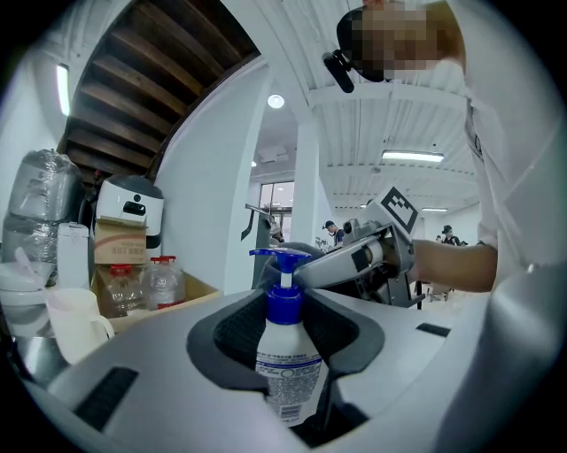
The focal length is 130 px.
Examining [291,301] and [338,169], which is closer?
[291,301]

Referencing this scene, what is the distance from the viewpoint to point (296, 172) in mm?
1506

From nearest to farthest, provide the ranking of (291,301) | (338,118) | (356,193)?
(291,301) < (338,118) < (356,193)

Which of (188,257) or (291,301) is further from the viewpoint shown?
(188,257)

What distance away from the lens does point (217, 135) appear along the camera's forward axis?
852 millimetres

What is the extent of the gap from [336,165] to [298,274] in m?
3.408

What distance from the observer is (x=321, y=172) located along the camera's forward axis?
3202 millimetres

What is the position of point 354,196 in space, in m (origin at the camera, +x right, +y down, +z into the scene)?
(2.510, -1.014, 4.301)

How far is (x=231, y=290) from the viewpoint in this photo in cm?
63.9

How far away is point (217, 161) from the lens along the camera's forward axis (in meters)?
0.777

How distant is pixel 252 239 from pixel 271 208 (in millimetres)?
3522

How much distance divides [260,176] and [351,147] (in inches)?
130.01

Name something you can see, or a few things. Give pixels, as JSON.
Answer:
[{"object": "white soap dispenser", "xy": [287, 364]}]

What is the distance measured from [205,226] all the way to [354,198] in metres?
4.739

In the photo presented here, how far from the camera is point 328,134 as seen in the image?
2.009 m

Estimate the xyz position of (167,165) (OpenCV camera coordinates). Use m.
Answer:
(-1.424, -0.754, 1.268)

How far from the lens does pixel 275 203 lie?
4.605m

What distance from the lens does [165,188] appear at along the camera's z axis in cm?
115.4
